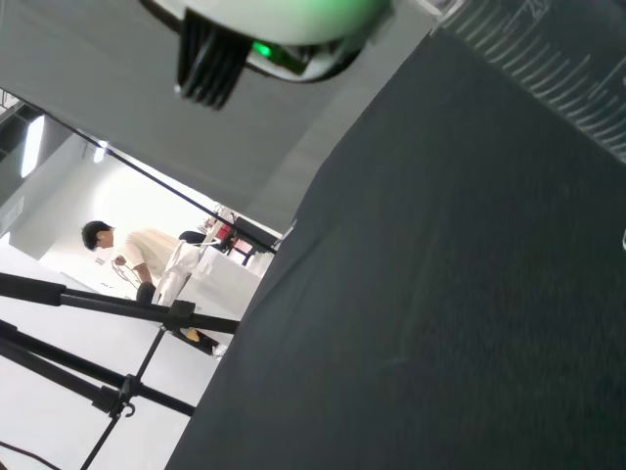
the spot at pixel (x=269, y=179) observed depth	2.1 m.
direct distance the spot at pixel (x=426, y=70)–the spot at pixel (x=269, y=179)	1.5 m.
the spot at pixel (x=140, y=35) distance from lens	1.7 m.
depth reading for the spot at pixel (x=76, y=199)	7.2 m.
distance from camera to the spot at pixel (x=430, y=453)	0.2 m.
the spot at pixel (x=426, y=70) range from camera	0.6 m.
